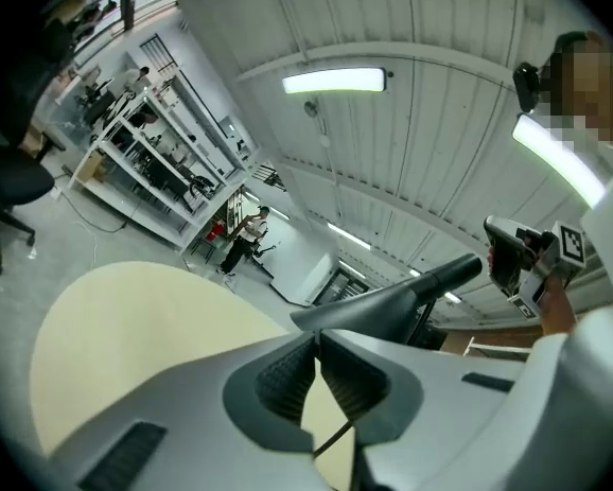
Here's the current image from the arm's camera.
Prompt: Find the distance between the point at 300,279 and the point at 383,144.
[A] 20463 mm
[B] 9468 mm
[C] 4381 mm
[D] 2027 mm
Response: C

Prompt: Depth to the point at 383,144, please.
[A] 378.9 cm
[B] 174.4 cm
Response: B

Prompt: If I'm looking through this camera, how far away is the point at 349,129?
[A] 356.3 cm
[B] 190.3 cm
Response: B

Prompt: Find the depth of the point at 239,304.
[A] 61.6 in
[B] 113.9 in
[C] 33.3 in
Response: C

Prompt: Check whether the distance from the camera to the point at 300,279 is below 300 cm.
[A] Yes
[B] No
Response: B

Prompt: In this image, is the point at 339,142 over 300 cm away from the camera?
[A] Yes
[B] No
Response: B

